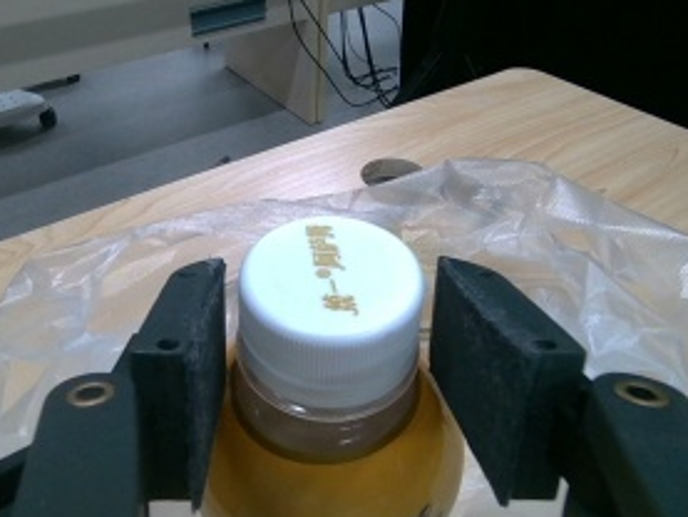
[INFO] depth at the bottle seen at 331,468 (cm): 7.8
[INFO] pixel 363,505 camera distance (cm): 7.8
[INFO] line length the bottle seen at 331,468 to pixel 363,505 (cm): 0.7
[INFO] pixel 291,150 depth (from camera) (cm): 43.5
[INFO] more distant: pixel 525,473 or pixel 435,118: pixel 435,118
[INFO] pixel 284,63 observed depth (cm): 170.3
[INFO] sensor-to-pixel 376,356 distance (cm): 7.0
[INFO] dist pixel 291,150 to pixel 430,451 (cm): 37.2
